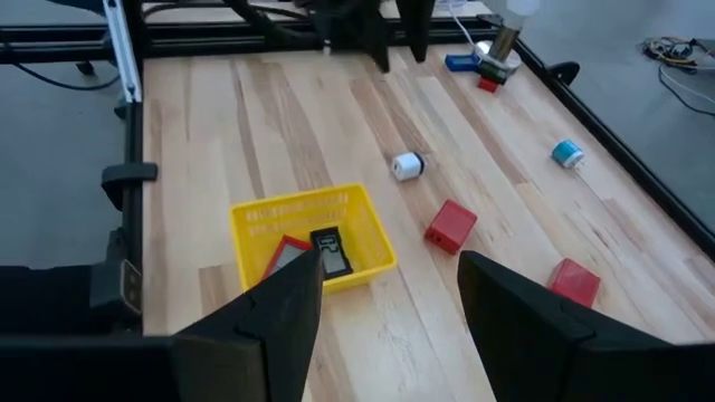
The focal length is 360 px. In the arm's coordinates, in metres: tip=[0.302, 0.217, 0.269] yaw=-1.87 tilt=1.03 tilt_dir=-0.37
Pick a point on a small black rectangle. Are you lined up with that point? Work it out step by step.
Small black rectangle: pixel (326, 240)
Spot straight below the gripper: below the picture
Offset right in the picture ≈ -0.017 m
Offset up in the picture ≈ 0.168 m
Picture right, in the arm's axes = (cos(yaw), sin(yaw)) = (cos(-1.87), sin(-1.87)) = (-0.295, -0.956)
Picture up, in the arm's axes = (-sin(yaw), cos(yaw)) = (0.956, -0.295)
Move = offset right · picture right + offset up · picture up = -0.017 · (-0.295, -0.956) + 0.168 · (0.956, -0.295) = (0.166, -0.033) m
Target = tip + move = (0.302, 0.217) + (0.166, -0.033) = (0.468, 0.184) m
Distance to move = √(0.166² + (-0.033)²) = 0.169 m
Lined up (within 0.02 m)? 0.169 ≥ 0.02, so no
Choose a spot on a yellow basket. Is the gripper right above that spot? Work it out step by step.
Yellow basket: pixel (302, 212)
Spot straight below the gripper: below the picture
Offset right in the picture ≈ -0.048 m
Offset up in the picture ≈ 0.198 m
Picture right, in the arm's axes = (cos(yaw), sin(yaw)) = (cos(-1.87), sin(-1.87)) = (-0.295, -0.956)
Picture up, in the arm's axes = (-sin(yaw), cos(yaw)) = (0.956, -0.295)
Move = offset right · picture right + offset up · picture up = -0.048 · (-0.295, -0.956) + 0.198 · (0.956, -0.295) = (0.203, -0.013) m
Target = tip + move = (0.302, 0.217) + (0.203, -0.013) = (0.505, 0.204) m
Distance to move = √(0.203² + (-0.013)²) = 0.203 m
Lined up (within 0.02 m)? 0.203 ≥ 0.02, so no
